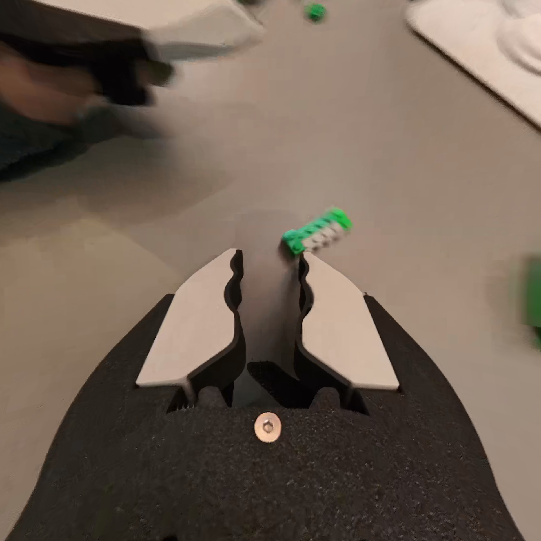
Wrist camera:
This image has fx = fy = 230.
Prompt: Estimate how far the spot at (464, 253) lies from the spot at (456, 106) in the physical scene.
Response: 13.9 cm

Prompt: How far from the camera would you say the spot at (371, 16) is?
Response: 22.8 cm

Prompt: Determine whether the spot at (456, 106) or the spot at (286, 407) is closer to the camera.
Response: The spot at (286, 407)

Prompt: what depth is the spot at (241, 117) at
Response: 18.8 cm

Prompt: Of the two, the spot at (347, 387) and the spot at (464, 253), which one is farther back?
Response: The spot at (464, 253)

